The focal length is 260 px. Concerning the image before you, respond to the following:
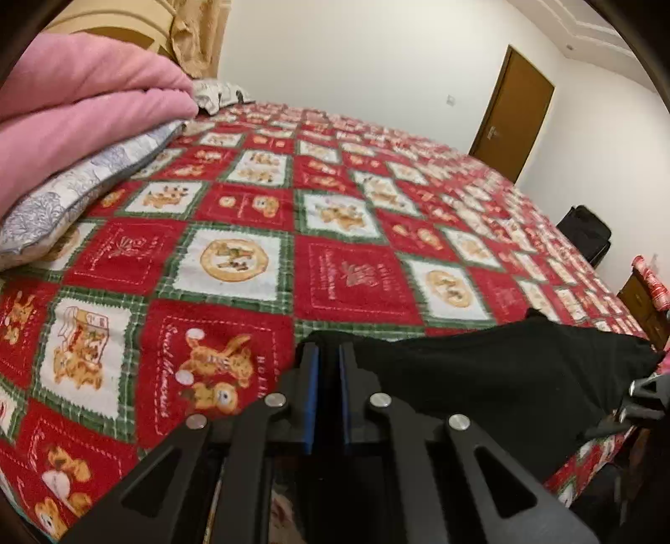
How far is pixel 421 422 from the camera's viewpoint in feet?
0.214

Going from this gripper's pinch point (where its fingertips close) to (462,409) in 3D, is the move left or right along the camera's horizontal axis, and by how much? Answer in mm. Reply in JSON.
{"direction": "right", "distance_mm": 85}

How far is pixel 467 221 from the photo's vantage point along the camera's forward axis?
40.0cm

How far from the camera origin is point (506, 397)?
0.140 meters

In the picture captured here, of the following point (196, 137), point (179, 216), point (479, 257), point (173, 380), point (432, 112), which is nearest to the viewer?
point (173, 380)

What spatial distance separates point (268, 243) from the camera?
20.9cm

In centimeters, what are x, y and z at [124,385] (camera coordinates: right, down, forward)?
(-11.3, 5.6, 10.2)

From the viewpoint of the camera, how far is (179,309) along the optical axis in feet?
0.469

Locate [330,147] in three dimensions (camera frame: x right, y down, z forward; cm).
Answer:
(0.6, -29.9, 49.8)

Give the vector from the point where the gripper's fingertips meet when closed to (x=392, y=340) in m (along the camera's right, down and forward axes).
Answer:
(0.045, 0.003, 0.040)

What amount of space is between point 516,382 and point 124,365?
26.7 centimetres

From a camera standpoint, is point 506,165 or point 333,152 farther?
point 506,165

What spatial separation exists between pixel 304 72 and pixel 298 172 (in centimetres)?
195.9

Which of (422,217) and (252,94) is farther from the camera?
(252,94)

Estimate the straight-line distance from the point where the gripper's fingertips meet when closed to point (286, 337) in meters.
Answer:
0.033

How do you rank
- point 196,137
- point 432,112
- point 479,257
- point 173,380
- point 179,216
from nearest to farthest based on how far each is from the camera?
1. point 173,380
2. point 179,216
3. point 479,257
4. point 196,137
5. point 432,112

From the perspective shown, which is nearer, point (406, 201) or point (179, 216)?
point (179, 216)

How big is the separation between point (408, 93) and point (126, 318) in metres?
2.523

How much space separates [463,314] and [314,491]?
0.619 ft

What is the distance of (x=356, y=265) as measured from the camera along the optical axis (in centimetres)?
21.7

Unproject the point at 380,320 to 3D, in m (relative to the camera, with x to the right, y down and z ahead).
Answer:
(0.038, 0.025, 0.180)

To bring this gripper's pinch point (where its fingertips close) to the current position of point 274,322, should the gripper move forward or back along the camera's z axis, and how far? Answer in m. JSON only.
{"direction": "forward", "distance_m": 0.026}

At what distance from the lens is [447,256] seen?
27.7 centimetres

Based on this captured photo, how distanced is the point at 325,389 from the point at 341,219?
194 millimetres

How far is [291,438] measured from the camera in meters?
0.062

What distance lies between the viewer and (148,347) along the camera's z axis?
120 millimetres

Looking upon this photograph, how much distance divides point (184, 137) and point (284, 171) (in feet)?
0.912
